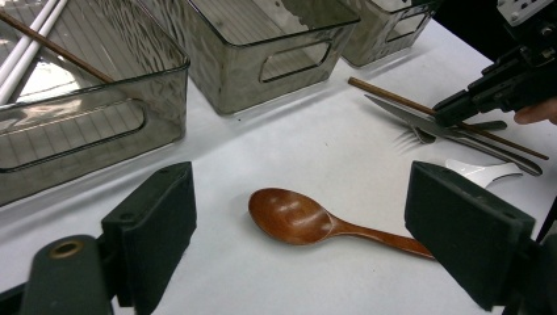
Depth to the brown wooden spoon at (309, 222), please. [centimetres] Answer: Roughly 20.9cm.
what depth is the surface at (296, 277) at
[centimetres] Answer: 19.9cm.
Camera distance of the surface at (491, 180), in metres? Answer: Roughly 0.298m from the viewpoint.
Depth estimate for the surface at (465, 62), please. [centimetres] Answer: Around 45.3cm.
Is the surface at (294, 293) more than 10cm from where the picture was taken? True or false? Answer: true
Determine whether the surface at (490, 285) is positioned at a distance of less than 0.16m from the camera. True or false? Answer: true
